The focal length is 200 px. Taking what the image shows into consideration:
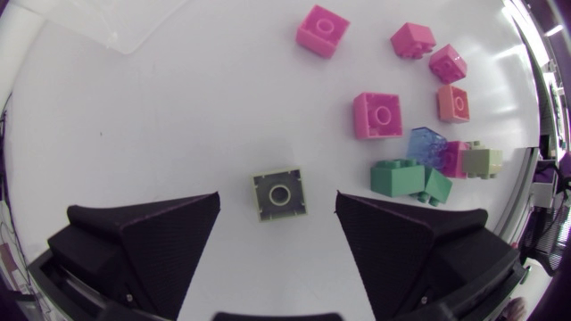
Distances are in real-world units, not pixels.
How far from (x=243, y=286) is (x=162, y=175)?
0.12 m

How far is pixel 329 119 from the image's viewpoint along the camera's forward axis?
0.484ft

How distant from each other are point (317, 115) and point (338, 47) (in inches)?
2.50

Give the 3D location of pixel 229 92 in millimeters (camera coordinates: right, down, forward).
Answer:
(-36, -40, 147)

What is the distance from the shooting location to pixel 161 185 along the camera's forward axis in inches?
5.63

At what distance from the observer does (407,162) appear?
12.5 centimetres

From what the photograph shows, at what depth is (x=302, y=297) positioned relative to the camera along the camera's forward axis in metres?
0.14

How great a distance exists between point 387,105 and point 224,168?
0.425 feet

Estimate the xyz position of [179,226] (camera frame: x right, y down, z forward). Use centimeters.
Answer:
(-3.7, 3.1, 6.6)

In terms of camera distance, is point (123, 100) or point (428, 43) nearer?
point (428, 43)

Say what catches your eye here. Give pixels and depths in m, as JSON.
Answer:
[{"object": "container", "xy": [126, 22], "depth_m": 0.148}]

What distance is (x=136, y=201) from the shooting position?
0.14 meters

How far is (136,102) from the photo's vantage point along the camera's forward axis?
0.476 feet

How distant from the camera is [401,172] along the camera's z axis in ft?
0.38

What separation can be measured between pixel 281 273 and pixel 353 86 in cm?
16.2

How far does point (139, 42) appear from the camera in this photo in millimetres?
147
